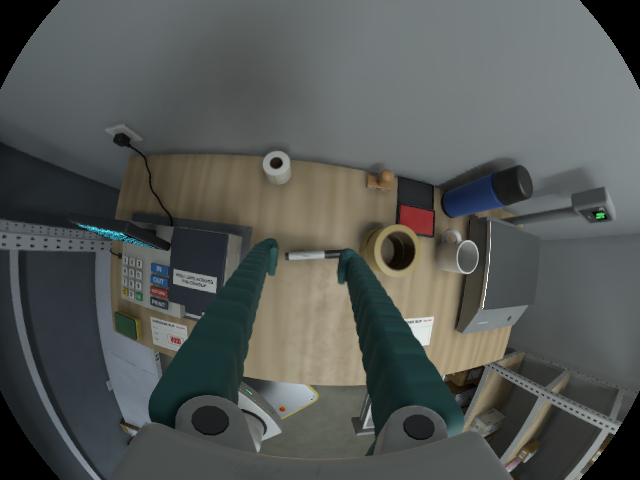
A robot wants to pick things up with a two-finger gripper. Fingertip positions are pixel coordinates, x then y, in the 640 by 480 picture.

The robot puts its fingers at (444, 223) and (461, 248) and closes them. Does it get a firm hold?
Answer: Yes

